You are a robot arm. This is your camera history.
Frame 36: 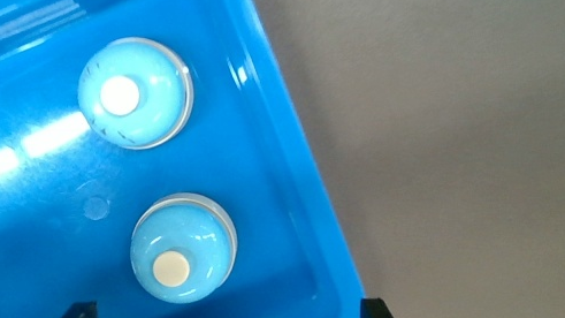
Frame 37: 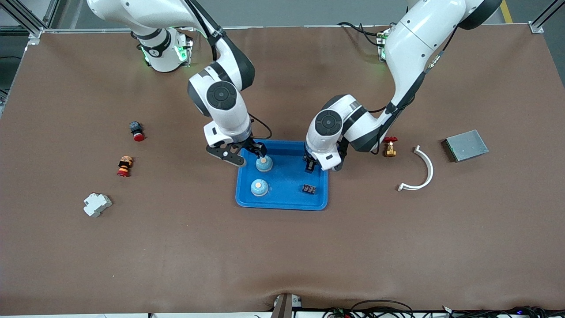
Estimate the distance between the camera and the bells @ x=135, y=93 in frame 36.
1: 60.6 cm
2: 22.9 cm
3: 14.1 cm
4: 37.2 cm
2: 22.9 cm
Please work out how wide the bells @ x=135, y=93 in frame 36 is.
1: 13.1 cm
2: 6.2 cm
2: 6.2 cm
